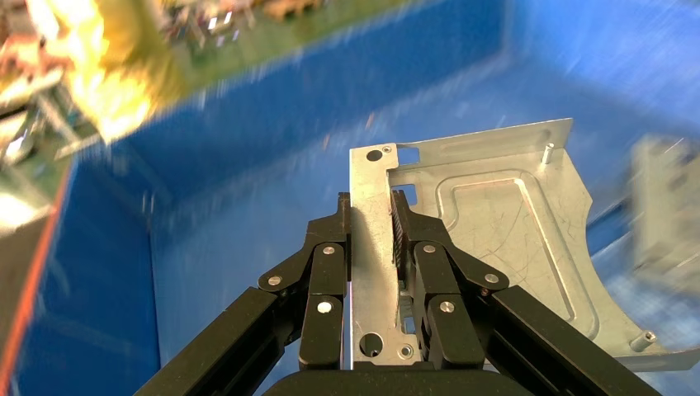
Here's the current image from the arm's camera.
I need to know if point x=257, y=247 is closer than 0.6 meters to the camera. yep
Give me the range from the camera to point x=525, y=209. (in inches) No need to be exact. 7 inches
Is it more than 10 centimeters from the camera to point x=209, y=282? yep
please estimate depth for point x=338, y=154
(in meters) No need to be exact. 0.36 meters
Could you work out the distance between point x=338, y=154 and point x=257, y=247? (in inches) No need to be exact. 5 inches
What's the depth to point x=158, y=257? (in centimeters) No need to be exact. 32 centimeters
